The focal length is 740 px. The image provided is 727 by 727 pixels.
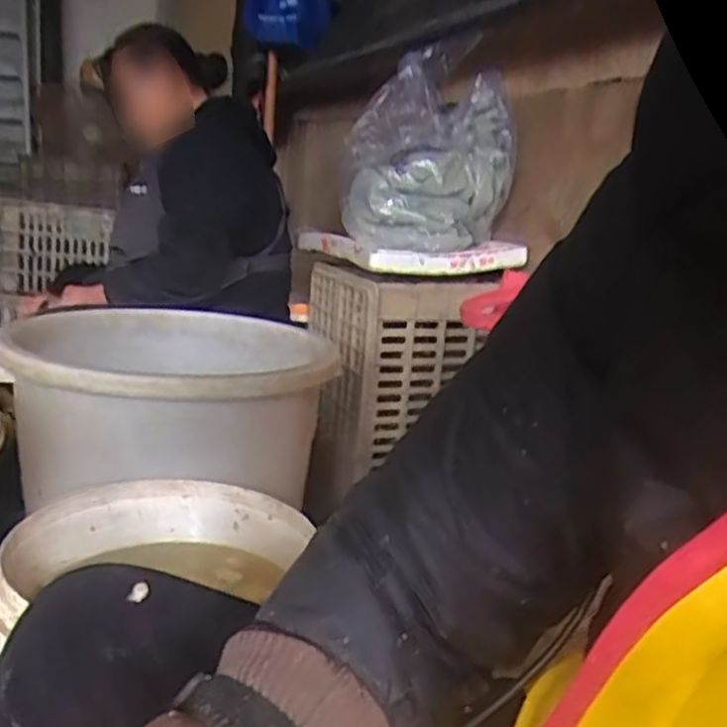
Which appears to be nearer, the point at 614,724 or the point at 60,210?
the point at 614,724

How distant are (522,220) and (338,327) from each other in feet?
1.325

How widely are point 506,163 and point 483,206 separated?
91 mm

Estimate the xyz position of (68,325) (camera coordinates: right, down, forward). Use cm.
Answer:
(-45.6, -5.9, 114.3)

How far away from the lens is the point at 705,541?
0.179 meters

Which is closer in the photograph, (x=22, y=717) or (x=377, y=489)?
(x=377, y=489)

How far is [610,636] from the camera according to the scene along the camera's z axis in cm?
20.0

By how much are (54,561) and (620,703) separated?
73.6 centimetres

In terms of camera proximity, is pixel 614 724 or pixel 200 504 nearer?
pixel 614 724

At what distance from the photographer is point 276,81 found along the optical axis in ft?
8.037

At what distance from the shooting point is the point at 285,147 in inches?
94.21

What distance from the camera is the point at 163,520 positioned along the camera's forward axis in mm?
876

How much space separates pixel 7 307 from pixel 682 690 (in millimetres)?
2402

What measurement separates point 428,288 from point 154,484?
0.636m

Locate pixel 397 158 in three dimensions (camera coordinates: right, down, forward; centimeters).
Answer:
(6.2, -37.1, 133.9)

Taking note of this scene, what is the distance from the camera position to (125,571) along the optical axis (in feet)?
1.599

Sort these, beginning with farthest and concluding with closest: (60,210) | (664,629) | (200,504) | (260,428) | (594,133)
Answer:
(60,210) > (594,133) > (260,428) > (200,504) > (664,629)

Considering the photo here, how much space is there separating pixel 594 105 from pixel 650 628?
120.1cm

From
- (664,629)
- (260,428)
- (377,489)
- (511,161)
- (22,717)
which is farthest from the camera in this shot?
(511,161)

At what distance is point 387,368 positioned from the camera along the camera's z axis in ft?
4.340

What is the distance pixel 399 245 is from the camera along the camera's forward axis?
4.337ft

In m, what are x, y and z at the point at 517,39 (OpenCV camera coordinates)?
(0.281, -0.592, 1.346)

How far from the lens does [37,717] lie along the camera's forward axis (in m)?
0.424
